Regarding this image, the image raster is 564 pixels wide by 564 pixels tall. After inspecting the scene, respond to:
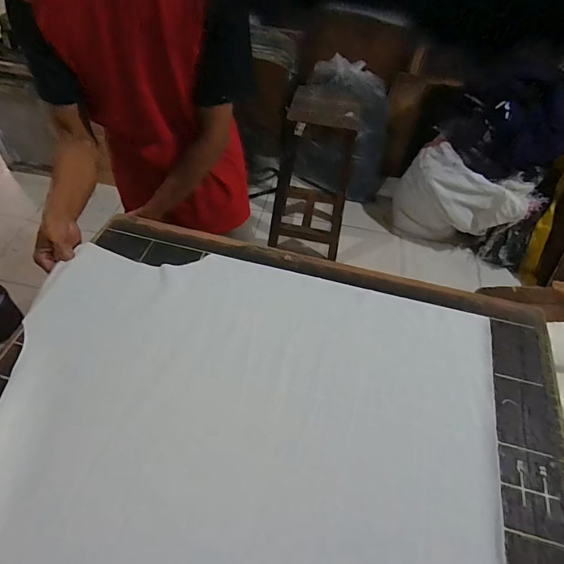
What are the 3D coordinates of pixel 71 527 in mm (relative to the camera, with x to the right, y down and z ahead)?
(-243, 283, 436)

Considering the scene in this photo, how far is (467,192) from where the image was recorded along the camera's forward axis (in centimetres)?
177.7

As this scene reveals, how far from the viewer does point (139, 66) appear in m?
0.780

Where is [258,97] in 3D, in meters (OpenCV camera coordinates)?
(-0.153, -1.182, 2.416)

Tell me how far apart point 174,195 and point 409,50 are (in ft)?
5.794

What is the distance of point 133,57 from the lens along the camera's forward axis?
0.780 meters

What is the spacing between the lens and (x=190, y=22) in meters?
0.716

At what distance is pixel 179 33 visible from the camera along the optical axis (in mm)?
727

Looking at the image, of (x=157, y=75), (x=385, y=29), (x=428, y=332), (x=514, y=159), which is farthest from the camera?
(x=385, y=29)

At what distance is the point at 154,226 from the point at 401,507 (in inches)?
23.64

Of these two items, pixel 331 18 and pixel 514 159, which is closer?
pixel 514 159

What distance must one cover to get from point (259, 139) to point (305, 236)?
980 millimetres

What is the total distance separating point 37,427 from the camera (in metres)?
0.474

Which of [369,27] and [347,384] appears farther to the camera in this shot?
[369,27]

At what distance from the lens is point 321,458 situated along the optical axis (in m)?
0.498

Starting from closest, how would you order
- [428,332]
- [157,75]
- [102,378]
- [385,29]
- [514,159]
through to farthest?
[102,378]
[428,332]
[157,75]
[514,159]
[385,29]

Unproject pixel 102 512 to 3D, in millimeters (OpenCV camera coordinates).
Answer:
(-216, 277, 453)

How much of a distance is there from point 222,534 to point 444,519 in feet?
0.880

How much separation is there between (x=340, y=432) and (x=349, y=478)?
5.7 cm

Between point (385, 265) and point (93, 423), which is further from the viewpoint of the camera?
point (385, 265)

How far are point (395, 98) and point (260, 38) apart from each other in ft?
2.773

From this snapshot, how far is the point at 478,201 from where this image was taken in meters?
1.764

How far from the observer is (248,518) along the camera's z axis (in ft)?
1.531
